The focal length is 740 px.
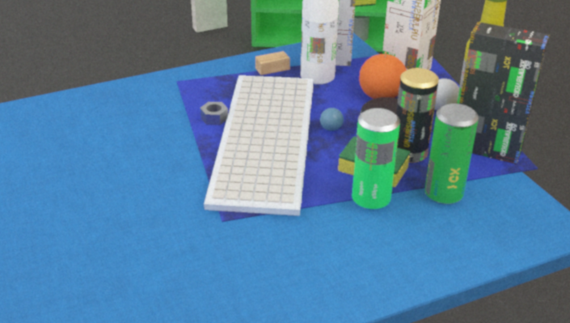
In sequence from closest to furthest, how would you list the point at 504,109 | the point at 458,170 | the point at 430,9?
1. the point at 458,170
2. the point at 504,109
3. the point at 430,9

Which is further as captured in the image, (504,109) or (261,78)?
(261,78)

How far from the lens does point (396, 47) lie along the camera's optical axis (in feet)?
4.201

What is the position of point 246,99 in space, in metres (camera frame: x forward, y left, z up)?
(1.221, 0.064, 0.102)

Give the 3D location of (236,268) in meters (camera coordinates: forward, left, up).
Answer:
(0.922, 0.060, -0.133)

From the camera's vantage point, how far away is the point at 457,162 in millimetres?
981

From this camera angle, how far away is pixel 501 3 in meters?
1.060

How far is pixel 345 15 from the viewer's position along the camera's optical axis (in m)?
1.296

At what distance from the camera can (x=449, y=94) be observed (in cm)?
119.0

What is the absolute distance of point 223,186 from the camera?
3.370ft

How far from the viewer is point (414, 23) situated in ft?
4.064

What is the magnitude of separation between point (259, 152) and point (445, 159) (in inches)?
10.81

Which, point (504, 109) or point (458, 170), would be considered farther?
point (504, 109)

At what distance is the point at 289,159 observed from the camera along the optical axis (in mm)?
1083

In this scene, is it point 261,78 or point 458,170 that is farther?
point 261,78

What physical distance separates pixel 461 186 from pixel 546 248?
13.3 centimetres

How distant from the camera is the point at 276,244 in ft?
3.145

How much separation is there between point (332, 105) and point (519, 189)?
13.23 inches

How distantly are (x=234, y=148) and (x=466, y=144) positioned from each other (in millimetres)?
338

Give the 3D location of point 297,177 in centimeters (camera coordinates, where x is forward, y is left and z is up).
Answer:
(105.1, -1.7, -2.3)

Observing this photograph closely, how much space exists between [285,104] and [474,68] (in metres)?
0.309

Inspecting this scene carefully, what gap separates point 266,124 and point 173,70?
0.873ft

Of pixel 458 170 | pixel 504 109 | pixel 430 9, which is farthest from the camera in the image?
pixel 430 9
